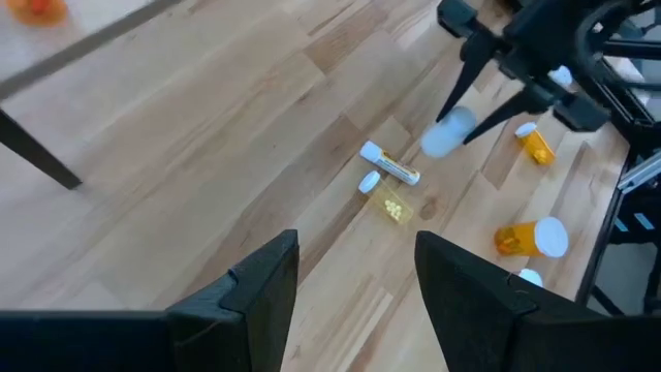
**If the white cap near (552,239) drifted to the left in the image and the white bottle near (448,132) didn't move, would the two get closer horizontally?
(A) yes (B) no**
(A)

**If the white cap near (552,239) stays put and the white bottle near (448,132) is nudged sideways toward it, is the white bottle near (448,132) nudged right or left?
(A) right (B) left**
(A)

